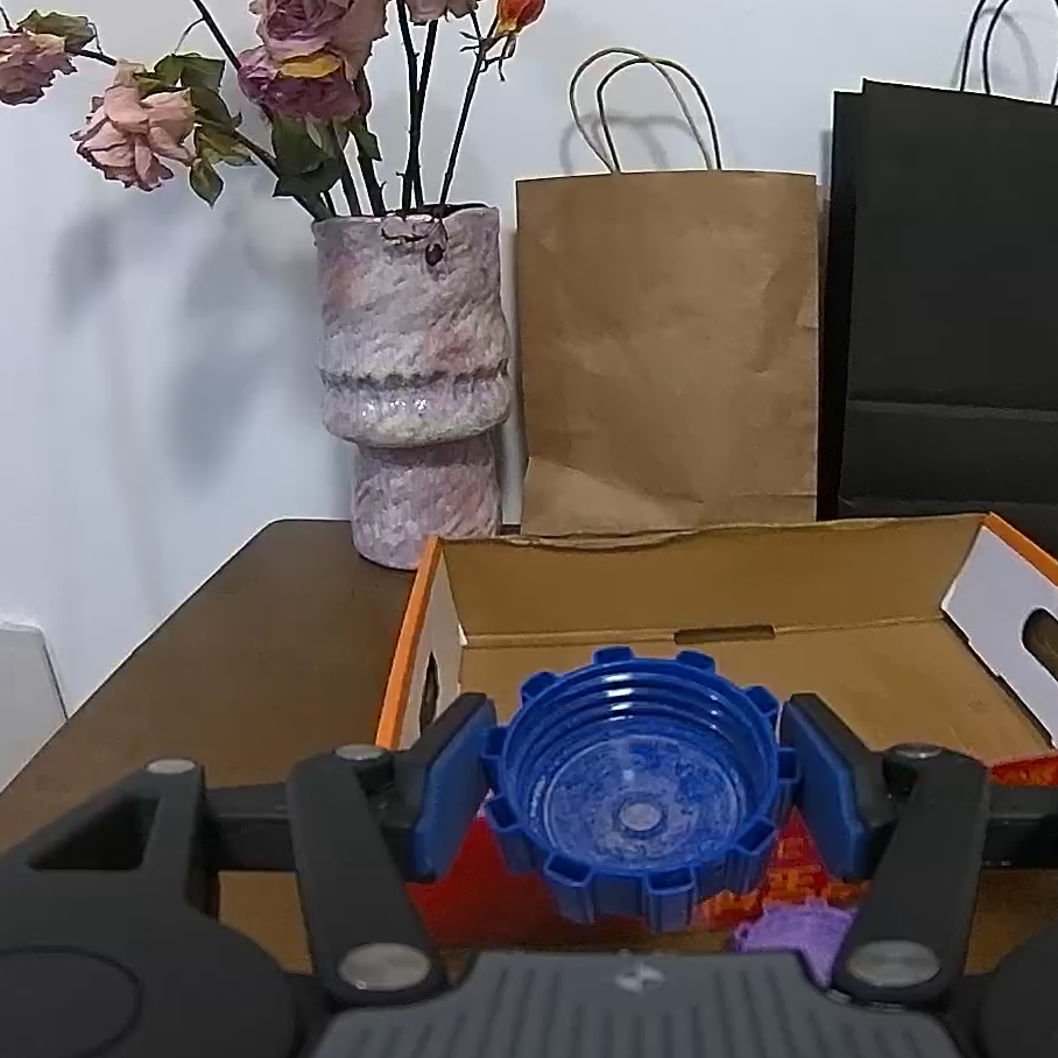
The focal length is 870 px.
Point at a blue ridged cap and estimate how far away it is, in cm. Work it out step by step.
Pixel: (644, 781)
Edges: (488, 778), (790, 798)
Apparent size = sqrt((790 - 488)^2 + (798 - 778)^2) = 303 px
Real size: about 4.7 cm
Depth = focal length * real size / apparent size = 870 * 4.7 / 303 = 13.5 cm
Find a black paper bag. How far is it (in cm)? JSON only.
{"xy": [1020, 255], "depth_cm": 49.7}
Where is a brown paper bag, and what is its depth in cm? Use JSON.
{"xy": [663, 291], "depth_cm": 56.8}
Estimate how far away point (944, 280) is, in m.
0.51
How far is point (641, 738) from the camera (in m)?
0.15
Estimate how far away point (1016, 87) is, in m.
0.56
